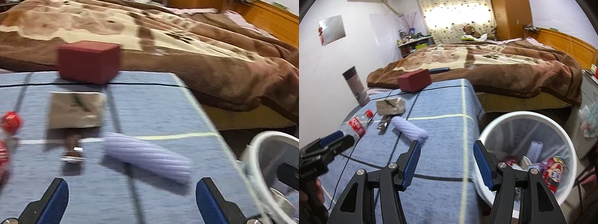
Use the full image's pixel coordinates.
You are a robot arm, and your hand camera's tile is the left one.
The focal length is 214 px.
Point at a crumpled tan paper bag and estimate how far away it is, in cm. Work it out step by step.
Position in the image: (76, 109)
Opposite edges: (76, 129), (77, 92)
Apparent size = sqrt((77 - 76)**2 + (129 - 92)**2) = 37 px
Physical size ~ 4.9 cm
Depth = focal length * physical size / apparent size = 214 * 4.9 / 37 = 28.3 cm
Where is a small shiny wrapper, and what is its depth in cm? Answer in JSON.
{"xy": [72, 151], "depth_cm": 25.2}
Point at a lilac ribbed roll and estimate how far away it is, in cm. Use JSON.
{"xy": [147, 156], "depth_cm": 24.7}
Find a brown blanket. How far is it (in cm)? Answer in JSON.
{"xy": [169, 32], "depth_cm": 96.2}
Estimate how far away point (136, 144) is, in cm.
25.2
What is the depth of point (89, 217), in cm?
20.2
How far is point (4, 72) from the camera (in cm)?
48.9
